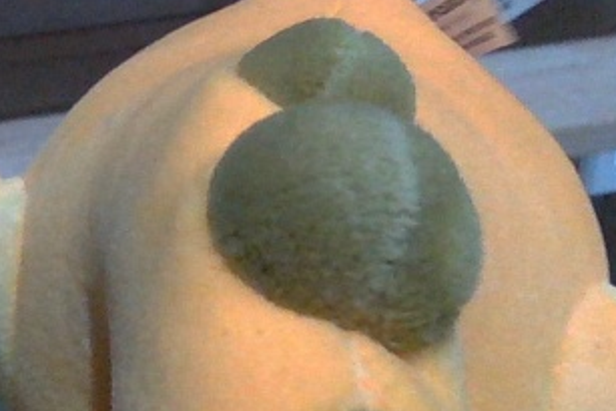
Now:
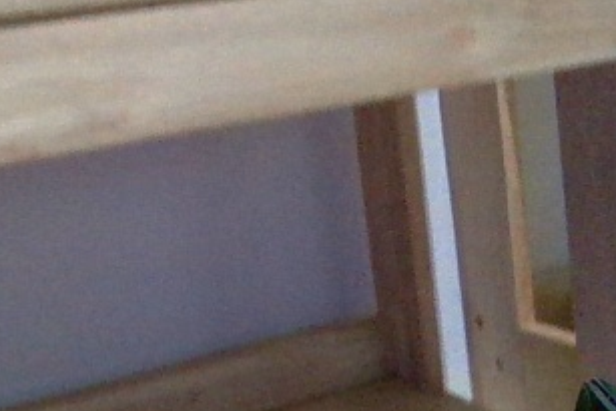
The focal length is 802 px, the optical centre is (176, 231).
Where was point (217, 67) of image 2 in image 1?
out of view
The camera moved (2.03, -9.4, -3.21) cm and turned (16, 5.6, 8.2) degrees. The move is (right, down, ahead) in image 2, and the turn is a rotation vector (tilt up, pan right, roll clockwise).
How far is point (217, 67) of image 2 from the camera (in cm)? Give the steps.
Match in image 1: out of view, so can't triangulate
Depth ≈ 31.2 cm
